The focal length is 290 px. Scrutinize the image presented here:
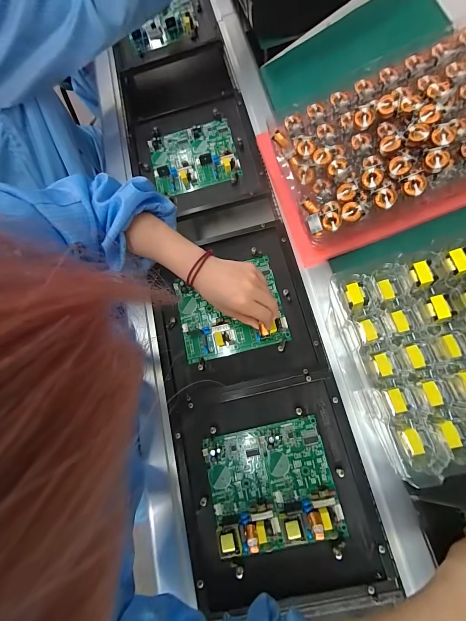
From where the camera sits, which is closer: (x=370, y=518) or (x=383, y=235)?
(x=370, y=518)

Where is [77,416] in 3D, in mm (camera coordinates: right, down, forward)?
(-200, 136, 366)

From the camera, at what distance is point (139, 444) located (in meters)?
0.367

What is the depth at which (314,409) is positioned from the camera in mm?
378

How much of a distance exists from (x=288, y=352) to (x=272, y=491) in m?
0.176

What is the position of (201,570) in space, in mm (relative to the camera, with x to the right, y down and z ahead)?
(-37, 302, 331)

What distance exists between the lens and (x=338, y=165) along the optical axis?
13.90 inches

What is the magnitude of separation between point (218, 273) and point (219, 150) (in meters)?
0.275

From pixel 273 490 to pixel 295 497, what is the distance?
0.090ft

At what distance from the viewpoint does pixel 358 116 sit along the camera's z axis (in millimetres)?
349

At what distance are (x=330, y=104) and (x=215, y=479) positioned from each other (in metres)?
0.512

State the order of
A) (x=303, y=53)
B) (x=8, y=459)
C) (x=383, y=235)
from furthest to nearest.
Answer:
(x=303, y=53) > (x=383, y=235) > (x=8, y=459)

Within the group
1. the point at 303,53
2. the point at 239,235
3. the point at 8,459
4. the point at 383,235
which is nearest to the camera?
the point at 8,459

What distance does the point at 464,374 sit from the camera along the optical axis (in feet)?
0.998

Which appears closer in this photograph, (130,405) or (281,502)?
(281,502)

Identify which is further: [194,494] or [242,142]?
[242,142]

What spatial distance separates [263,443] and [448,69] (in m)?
0.512

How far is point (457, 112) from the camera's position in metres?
0.333

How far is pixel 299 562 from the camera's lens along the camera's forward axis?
33.2 centimetres

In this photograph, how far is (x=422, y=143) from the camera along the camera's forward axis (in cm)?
33.0

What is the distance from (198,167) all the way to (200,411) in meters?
0.397

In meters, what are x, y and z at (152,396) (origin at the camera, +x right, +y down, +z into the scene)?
(-0.118, 0.126, 0.420)

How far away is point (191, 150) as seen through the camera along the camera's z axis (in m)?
0.503
